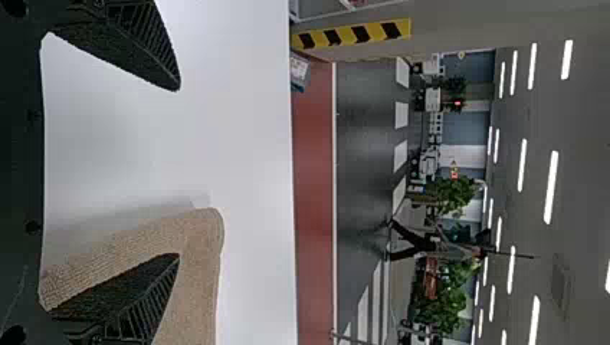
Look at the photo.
Going straight from the towel at (197, 273) to point (489, 79) covers 15.88 m.
distance from point (124, 107) to point (399, 230) is roughly 7.09 m
The towel at (197, 273) appears at a camera distance of 0.31 m.
